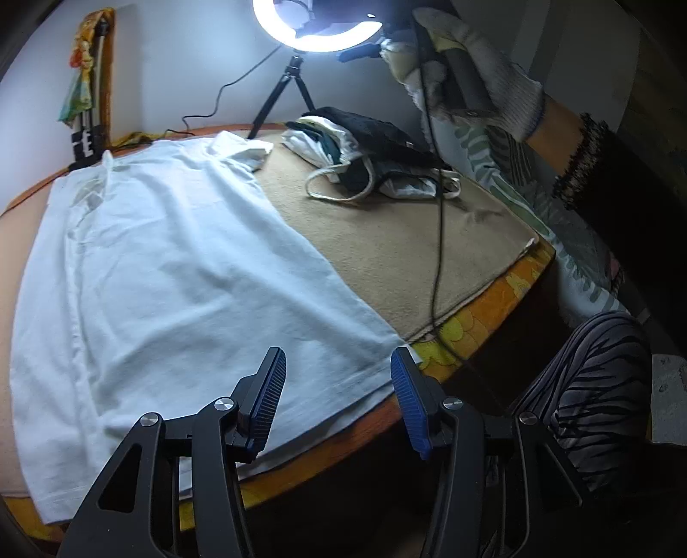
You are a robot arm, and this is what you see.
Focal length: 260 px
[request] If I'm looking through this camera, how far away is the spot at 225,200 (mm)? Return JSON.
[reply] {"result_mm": 252}
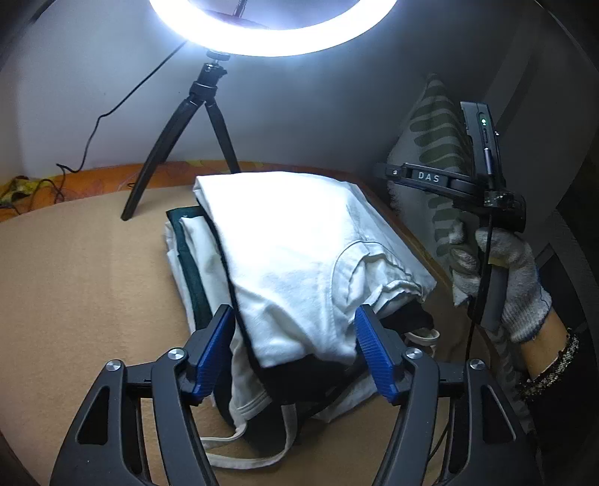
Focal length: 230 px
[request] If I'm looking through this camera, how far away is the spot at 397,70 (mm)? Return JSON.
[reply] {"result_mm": 348}
